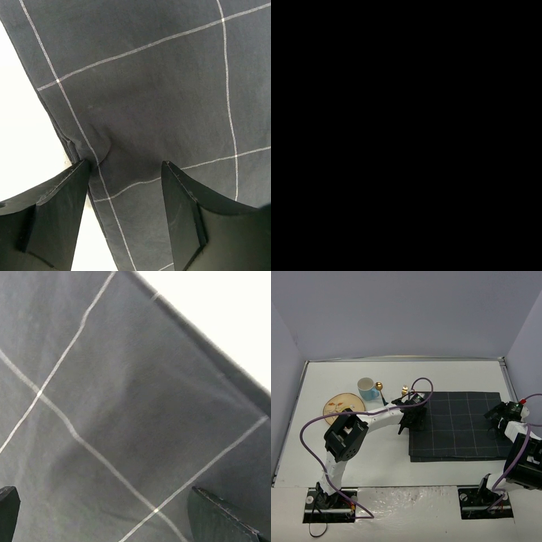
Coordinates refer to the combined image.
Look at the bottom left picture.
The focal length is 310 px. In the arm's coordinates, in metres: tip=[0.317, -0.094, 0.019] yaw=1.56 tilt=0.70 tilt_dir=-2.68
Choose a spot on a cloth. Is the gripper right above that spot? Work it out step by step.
Cloth: at (50, 381)
Where the gripper would land: (111, 484)
Offset right in the picture ≈ -0.034 m
Offset up in the picture ≈ 0.052 m
Picture right, in the arm's axes = (cos(yaw), sin(yaw)) = (cos(1.56), sin(1.56)) = (0.011, 1.000)
Picture up, in the arm's axes = (-sin(yaw), cos(yaw)) = (-1.000, 0.011)
Move = offset right × picture right + offset up × picture up = -0.034 × (0.011, 1.000) + 0.052 × (-1.000, 0.011) = (-0.052, -0.033) m
New position = tip + move = (0.317, -0.094) + (-0.052, -0.033) = (0.265, -0.127) m
Length of the move = √((-0.052)² + (-0.033)²) = 0.062 m
Lined up (within 0.02 m)? 0.062 ≥ 0.02, so no
